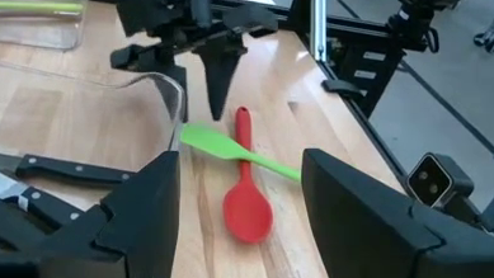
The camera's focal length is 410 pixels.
If the robot clears objects from right to left in the image, which does it pick first, the green spatula at x=201, y=137 or the black-handled knife at x=57, y=213? The green spatula.
Taking max over x of the image's centre point and the black-handled knife at x=57, y=213, which would be picked, the object or the centre? The centre.
